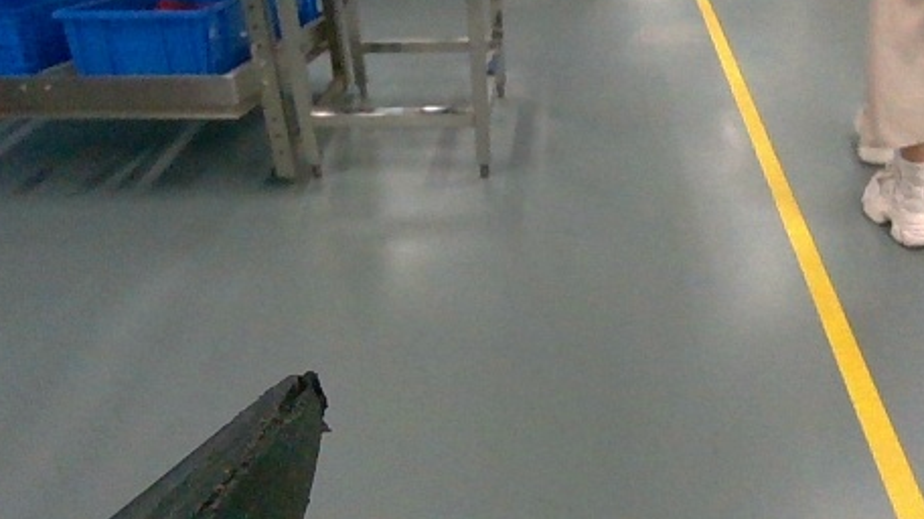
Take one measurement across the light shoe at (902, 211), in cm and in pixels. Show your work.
True size ~ 13.1 cm
Edges: (891, 234), (916, 185)
Size in pixels = sqrt((916 - 891)**2 + (234 - 185)**2) = 55 px
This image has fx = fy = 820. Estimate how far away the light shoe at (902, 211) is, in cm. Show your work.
Depth = focal length * true size / size in pixels = 820 * 13.1 / 55 = 195.3 cm
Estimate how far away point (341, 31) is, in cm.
260.5
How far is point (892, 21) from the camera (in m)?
1.749
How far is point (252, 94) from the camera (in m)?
2.018
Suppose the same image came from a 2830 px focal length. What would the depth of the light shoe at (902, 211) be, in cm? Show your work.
Depth = focal length * true size / size in pixels = 2830 * 13.1 / 55 = 674.1 cm
